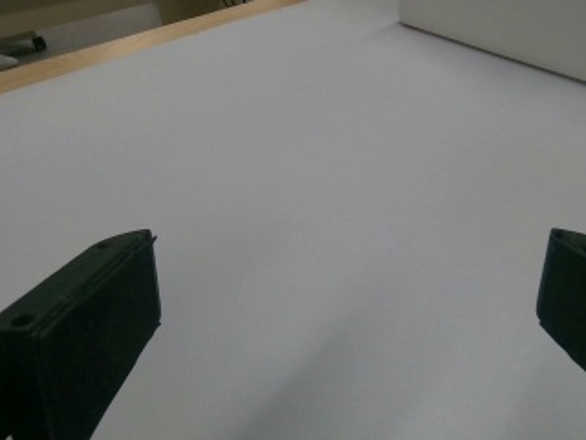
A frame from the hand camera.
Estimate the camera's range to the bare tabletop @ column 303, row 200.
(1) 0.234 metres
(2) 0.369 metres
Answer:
(1)
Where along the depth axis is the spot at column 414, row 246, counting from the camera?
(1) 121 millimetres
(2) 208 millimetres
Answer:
(2)
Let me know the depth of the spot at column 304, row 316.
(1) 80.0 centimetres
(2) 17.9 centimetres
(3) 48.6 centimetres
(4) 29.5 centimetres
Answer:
(2)
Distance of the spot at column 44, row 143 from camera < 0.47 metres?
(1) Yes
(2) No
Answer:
(1)
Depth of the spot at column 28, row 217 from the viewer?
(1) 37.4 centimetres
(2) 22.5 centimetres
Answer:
(2)
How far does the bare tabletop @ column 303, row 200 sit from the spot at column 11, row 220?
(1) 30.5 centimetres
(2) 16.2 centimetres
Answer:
(2)
